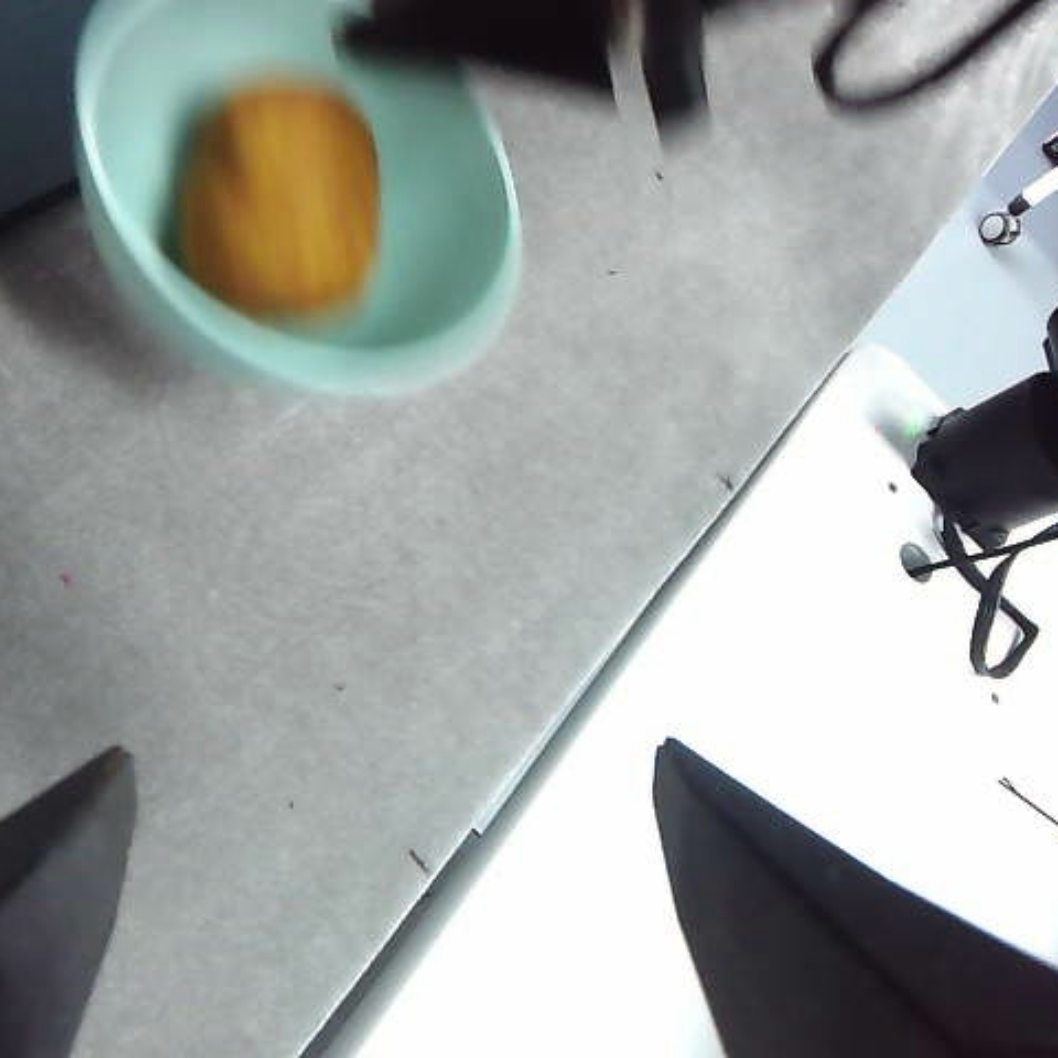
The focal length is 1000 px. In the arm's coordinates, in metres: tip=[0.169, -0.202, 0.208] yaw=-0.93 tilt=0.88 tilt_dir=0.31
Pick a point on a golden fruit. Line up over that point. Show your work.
Golden fruit: at (278, 195)
Where the gripper would land: (155, 914)
Gap right in the image ≈ 0.003 m
Gap up in the image ≈ 0.193 m
Image right, in the arm's axes = (cos(yaw), sin(yaw)) = (cos(-0.93), sin(-0.93)) = (0.598, -0.802)
Image up, in the arm's axes = (-sin(yaw), cos(yaw)) = (0.802, 0.598)
Move = gap right × image right + gap up × image up = 0.003 × (0.598, -0.802) + 0.193 × (0.802, 0.598) = (0.157, 0.113) m
Target = tip + move = (0.169, -0.202) + (0.157, 0.113) = (0.326, -0.089) m
Length of the move = √(0.157² + 0.113²) = 0.193 m
Lined up already (within 0.02 m)? 0.193 ≥ 0.02, so no
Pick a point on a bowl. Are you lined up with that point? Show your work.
Bowl: at (448, 309)
Where the gripper would land: (155, 914)
Gap right in the image ≈ 0.062 m
Gap up in the image ≈ 0.175 m
Image right, in the arm's axes = (cos(yaw), sin(yaw)) = (cos(-0.93), sin(-0.93)) = (0.598, -0.802)
Image up, in the arm's axes = (-sin(yaw), cos(yaw)) = (0.802, 0.598)
Move = gap right × image right + gap up × image up = 0.062 × (0.598, -0.802) + 0.175 × (0.802, 0.598) = (0.177, 0.055) m
Target = tip + move = (0.169, -0.202) + (0.177, 0.055) = (0.346, -0.147) m
Length of the move = √(0.177² + 0.055²) = 0.185 m
Lined up (within 0.02 m)? 0.185 ≥ 0.02, so no
